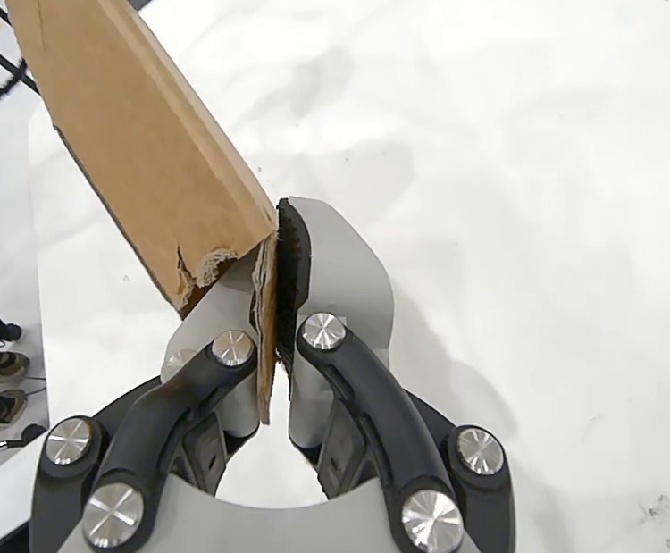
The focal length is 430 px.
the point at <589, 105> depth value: 0.22 m
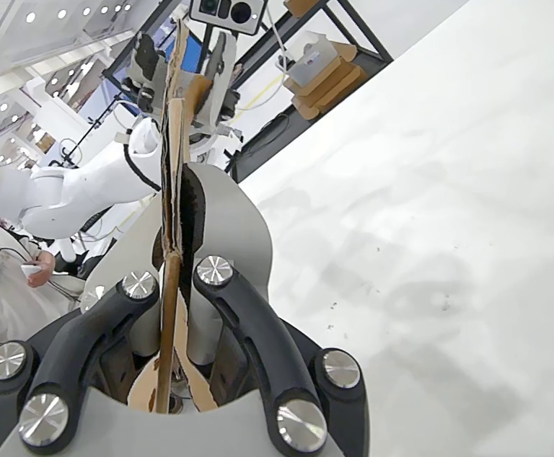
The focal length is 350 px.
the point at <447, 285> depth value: 0.29 m
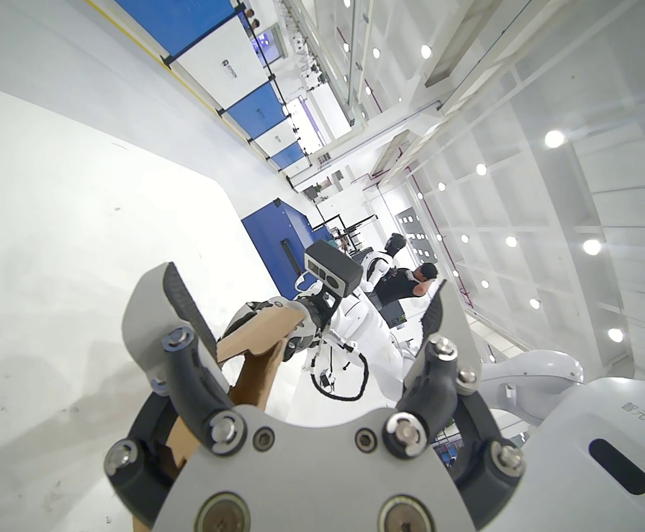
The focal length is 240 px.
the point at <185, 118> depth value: 2.53 m
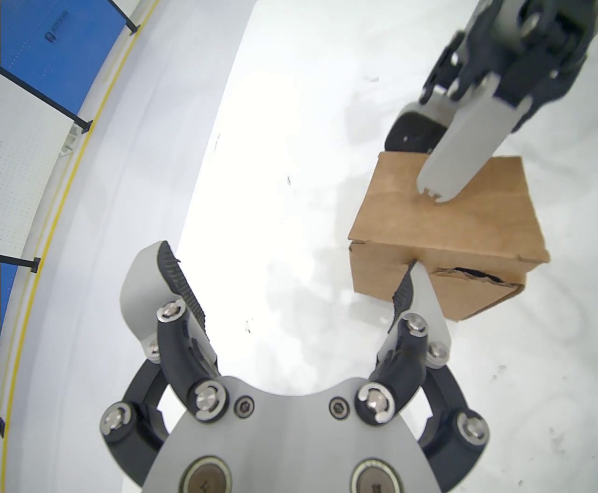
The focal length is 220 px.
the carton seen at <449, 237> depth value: 0.10 m
